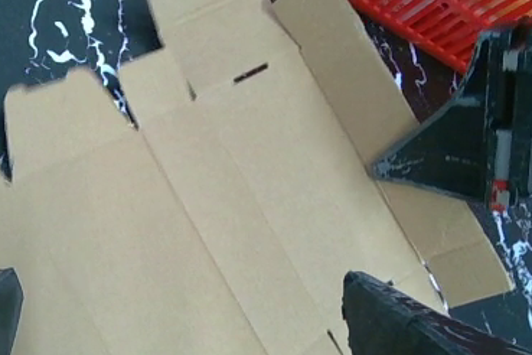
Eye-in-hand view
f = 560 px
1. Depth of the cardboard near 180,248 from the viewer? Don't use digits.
thirty-four centimetres
